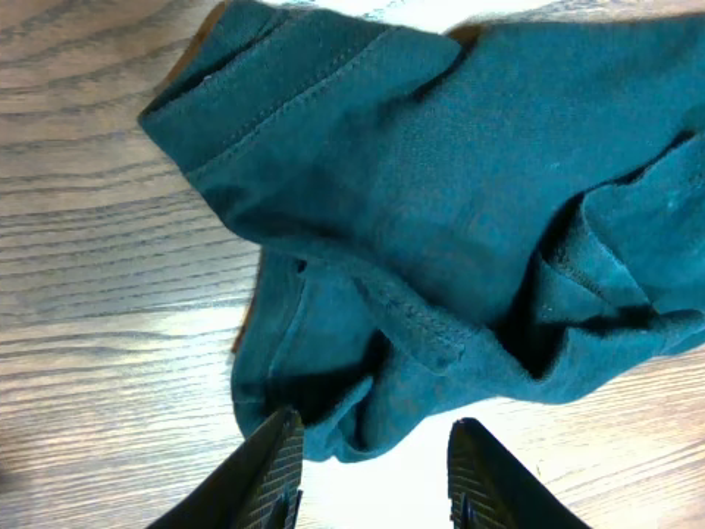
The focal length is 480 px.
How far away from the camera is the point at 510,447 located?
0.262 m

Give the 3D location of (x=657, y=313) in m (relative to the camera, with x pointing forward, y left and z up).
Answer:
(0.200, -0.133, -0.021)

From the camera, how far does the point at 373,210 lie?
0.523 feet

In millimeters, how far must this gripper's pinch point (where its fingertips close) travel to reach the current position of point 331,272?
79

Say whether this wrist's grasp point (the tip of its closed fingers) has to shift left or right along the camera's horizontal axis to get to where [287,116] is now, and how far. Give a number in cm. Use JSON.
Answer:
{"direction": "left", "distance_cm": 2.3}

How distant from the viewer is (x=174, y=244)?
0.158 metres

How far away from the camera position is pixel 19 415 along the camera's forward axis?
181 millimetres

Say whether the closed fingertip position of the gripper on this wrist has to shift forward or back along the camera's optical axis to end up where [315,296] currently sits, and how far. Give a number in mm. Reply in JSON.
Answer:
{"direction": "forward", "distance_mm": 78}

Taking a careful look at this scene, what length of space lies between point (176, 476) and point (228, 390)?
0.057 m

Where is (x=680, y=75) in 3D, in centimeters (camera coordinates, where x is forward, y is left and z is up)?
(15.6, -11.2, 6.5)

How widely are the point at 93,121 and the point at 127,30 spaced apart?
0.087 feet

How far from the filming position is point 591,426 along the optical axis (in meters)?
0.269

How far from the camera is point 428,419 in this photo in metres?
0.233

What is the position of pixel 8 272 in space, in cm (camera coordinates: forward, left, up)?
(15.2, 10.6, -0.3)

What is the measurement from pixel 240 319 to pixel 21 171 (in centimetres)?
8.0

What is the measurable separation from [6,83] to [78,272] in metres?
0.058

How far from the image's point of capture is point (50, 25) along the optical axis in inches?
4.74

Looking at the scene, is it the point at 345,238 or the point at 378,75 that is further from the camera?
the point at 345,238

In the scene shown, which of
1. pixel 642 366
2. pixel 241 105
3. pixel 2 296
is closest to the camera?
pixel 241 105

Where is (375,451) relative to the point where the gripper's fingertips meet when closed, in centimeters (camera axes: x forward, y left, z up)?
(12.5, -0.6, -5.3)

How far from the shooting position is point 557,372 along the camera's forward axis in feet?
0.634

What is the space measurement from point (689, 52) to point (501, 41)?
0.069 m

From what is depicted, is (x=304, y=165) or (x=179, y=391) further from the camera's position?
(x=179, y=391)

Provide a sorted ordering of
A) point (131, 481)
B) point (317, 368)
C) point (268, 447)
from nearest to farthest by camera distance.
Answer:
1. point (268, 447)
2. point (317, 368)
3. point (131, 481)

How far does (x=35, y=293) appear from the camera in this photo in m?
0.157

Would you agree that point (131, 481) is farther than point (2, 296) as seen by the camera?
Yes

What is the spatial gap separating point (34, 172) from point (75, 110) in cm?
2.2
